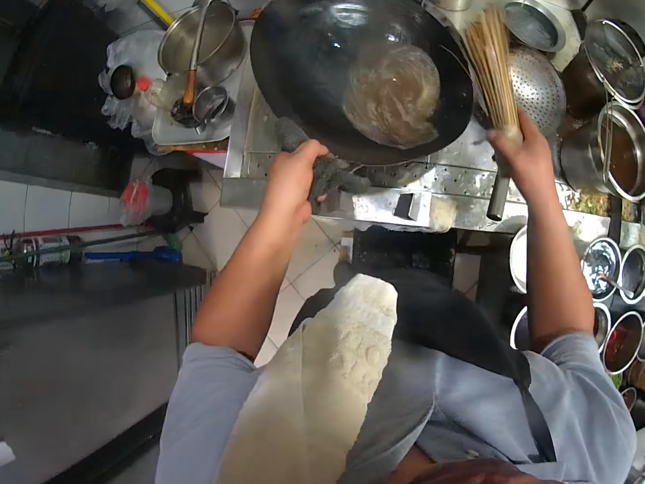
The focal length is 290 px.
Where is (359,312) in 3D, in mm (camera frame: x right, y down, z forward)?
(30, 58, 235)

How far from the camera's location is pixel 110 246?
1.427 meters

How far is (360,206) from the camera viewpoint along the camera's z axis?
25.47 inches

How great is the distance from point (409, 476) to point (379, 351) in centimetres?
10.2

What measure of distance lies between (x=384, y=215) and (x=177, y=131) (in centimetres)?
69.7

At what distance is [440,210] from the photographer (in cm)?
63.2

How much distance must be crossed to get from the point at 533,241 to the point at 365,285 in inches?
10.34

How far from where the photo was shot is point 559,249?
0.284 m

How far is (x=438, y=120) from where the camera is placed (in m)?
0.511

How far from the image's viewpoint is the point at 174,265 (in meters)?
1.646

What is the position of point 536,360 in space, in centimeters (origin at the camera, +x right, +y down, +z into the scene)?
(20.2, 11.9, 21.0)

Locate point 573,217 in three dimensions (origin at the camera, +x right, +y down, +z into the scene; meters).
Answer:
(0.665, -0.054, 0.566)

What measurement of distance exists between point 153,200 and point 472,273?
5.495 ft

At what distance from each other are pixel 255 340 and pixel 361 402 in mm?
212

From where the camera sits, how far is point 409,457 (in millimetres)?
150

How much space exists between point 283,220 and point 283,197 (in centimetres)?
2.6

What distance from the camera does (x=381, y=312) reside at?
9.36 inches

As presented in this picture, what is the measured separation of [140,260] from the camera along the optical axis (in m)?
1.574
